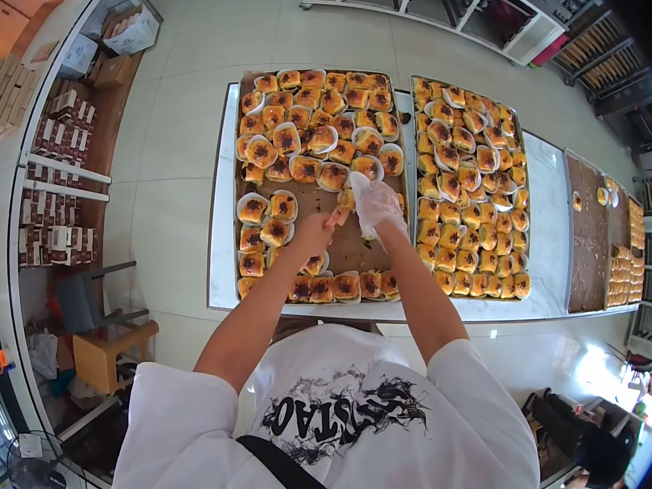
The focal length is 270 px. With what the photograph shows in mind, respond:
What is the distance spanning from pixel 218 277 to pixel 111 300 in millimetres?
1417

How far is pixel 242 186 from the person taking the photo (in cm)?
59.4

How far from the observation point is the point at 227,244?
0.579 m

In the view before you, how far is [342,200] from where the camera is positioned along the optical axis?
576mm

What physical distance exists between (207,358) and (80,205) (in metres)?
1.904

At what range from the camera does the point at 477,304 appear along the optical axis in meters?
0.640

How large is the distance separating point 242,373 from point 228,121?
578mm

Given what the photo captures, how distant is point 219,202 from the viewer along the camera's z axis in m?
0.592

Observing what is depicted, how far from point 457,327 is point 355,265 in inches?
11.91

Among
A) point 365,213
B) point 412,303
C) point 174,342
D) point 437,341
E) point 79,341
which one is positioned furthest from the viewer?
point 174,342

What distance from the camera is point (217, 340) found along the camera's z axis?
1.101 feet

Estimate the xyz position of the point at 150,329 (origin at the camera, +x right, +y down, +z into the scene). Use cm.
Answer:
(-103.8, 49.5, 127.7)

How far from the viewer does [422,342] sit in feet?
1.197

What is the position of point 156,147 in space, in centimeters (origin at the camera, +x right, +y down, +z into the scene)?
(-105.7, -65.4, 137.4)

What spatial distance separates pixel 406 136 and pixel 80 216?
2.027 metres

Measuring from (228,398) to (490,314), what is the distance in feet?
2.238

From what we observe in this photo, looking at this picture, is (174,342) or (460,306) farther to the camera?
(174,342)

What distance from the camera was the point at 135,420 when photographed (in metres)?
0.169

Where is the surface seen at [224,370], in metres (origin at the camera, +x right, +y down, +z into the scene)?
(-0.131, 0.166, 0.303)

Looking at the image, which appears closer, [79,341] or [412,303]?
[412,303]

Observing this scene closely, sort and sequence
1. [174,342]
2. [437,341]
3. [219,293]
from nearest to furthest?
1. [437,341]
2. [219,293]
3. [174,342]

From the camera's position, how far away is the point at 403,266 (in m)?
0.426

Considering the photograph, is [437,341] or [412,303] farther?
[412,303]
